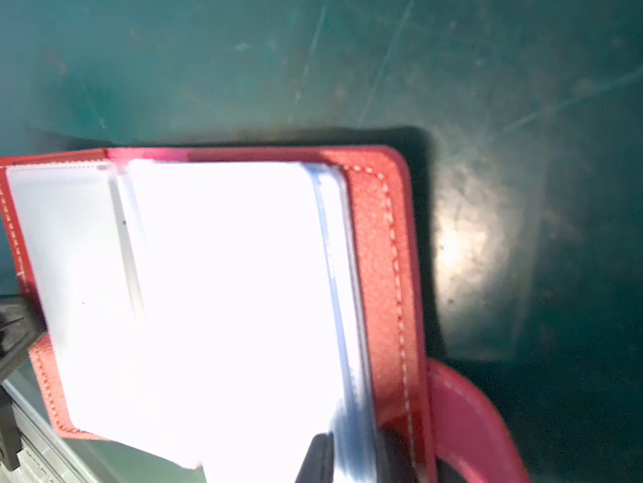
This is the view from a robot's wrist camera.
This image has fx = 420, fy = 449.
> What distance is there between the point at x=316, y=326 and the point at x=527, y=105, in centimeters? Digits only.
5.5
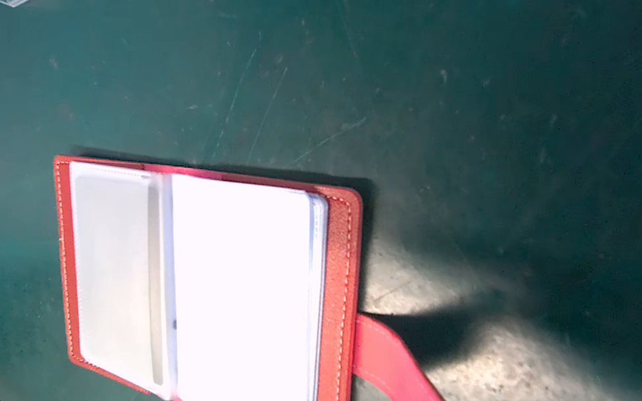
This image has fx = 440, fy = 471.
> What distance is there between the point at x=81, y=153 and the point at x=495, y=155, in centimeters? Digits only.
18.4
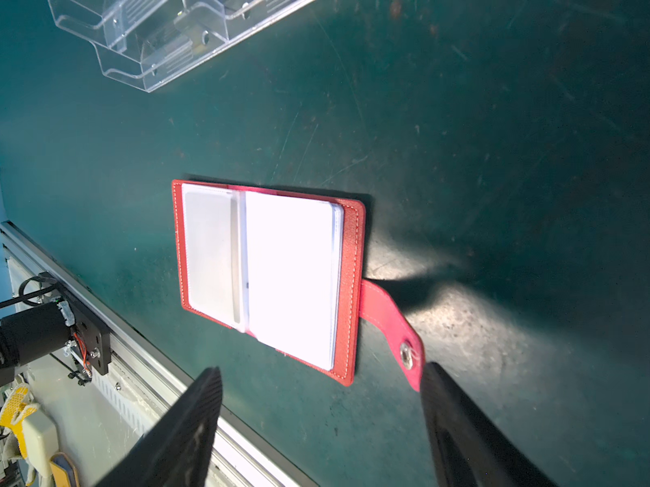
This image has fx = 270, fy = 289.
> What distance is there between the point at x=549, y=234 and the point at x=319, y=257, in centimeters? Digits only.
10.2
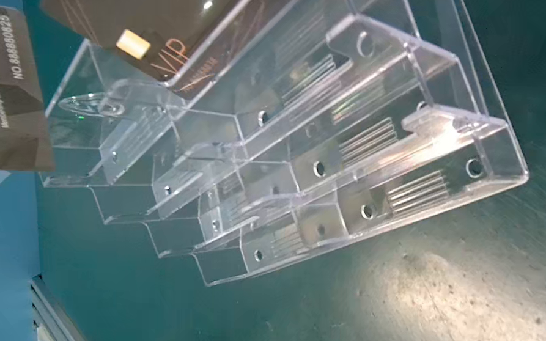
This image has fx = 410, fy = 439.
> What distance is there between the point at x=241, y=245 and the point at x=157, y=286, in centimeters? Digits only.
14.5
